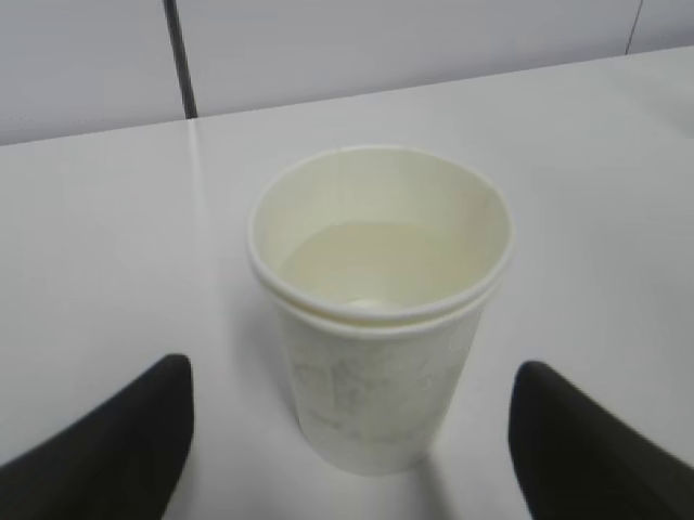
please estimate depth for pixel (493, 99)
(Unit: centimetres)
~39.5cm

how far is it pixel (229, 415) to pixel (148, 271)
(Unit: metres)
~0.091m

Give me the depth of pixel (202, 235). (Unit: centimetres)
~26.7cm

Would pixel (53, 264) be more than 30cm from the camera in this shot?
no

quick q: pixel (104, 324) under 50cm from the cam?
yes

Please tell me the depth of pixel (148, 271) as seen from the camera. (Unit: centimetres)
~24.6cm

